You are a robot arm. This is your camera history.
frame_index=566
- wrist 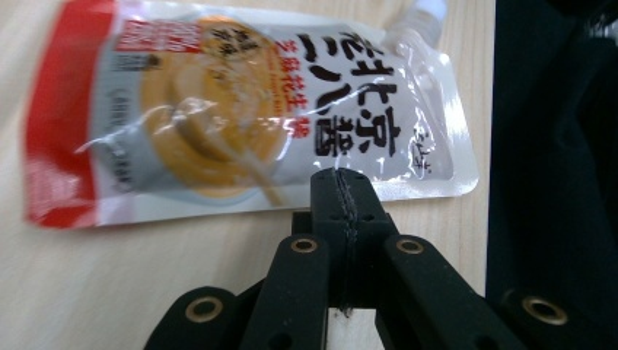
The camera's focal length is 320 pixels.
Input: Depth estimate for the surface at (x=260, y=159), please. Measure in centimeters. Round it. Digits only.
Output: 11
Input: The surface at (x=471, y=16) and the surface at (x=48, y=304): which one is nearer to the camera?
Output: surface at (x=48, y=304)
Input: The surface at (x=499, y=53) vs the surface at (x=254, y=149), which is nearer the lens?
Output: surface at (x=254, y=149)
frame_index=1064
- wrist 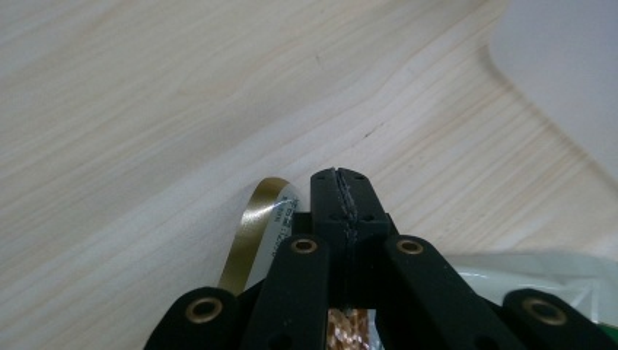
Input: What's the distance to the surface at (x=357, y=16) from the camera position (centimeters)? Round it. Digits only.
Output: 19
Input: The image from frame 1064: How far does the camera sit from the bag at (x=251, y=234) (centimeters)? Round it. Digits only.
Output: 13
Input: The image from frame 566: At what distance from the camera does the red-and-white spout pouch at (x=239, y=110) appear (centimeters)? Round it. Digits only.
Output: 11
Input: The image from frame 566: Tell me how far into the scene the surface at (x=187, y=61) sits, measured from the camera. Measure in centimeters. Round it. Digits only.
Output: 11
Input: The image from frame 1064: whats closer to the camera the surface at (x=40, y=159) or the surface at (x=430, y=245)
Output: surface at (x=430, y=245)
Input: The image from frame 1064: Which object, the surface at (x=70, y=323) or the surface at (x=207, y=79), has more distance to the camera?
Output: surface at (x=207, y=79)
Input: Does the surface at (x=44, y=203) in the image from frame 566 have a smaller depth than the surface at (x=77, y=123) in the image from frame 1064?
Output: Yes
